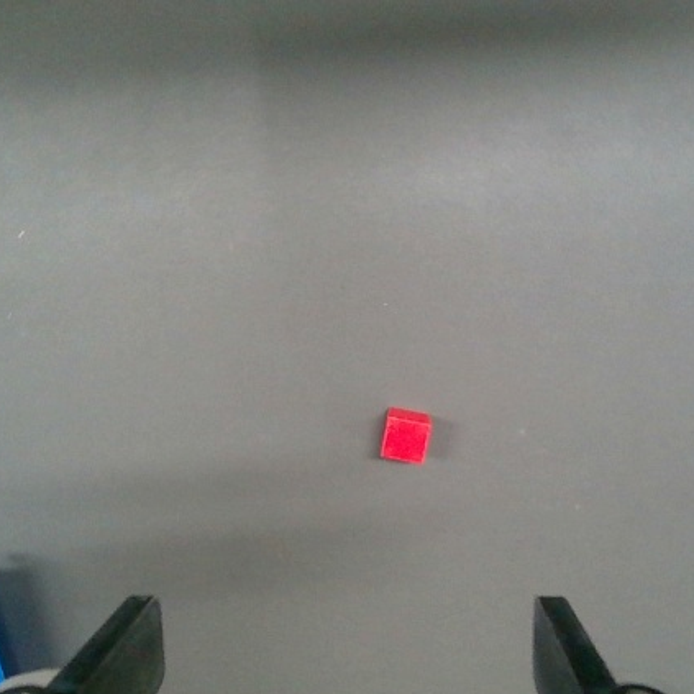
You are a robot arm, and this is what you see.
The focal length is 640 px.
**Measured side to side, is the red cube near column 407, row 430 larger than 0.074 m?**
no

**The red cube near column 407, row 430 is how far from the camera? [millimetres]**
about 528 mm

